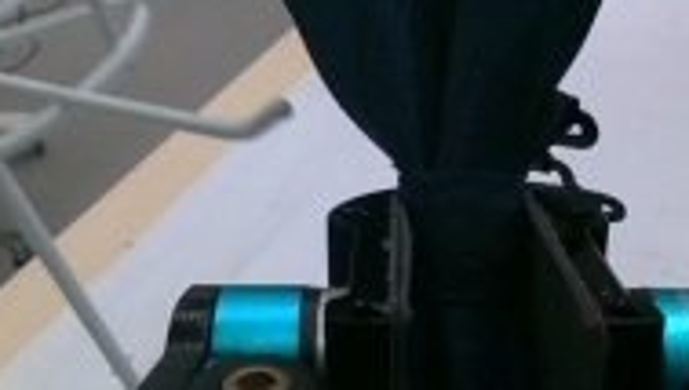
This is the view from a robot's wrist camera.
**Give the depth of pixel (683, 107) relative to the camera. I need it in meters.**
0.442 m

**pixel (446, 348) further from lens than pixel (297, 92)
Write 1 for yes and 0 for no.**
0

**Which is closer to where the photo was taken from, pixel (639, 322) or pixel (38, 388)?**
pixel (639, 322)

**please estimate depth for pixel (297, 366)
I need it in meters.**
0.074 m

**Find the real distance, not the image one, between pixel (38, 388) and pixel (297, 92). I need it in meters.**
0.252 m

